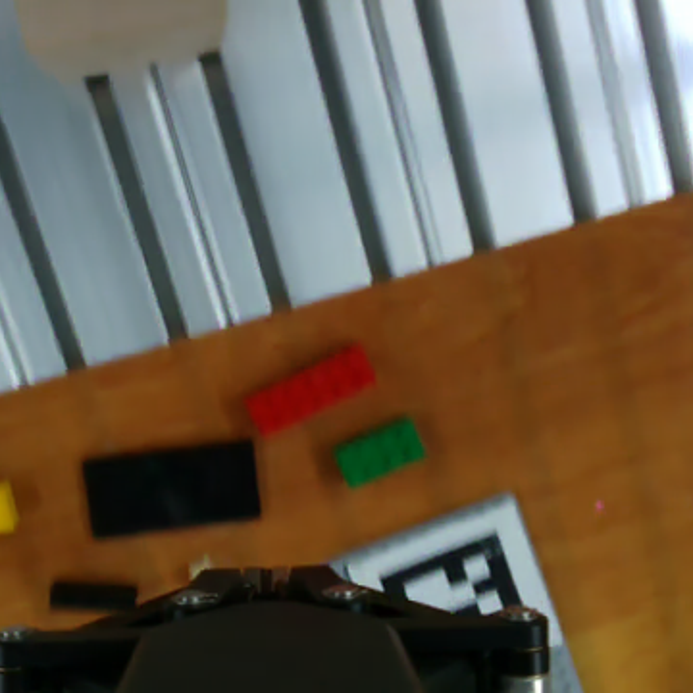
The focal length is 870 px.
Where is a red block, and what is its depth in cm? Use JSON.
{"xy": [339, 376], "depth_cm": 32.0}
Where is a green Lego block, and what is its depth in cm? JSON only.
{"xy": [387, 449], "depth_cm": 32.7}
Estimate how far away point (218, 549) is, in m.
0.338
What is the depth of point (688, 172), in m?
0.332
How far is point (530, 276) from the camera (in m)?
0.332
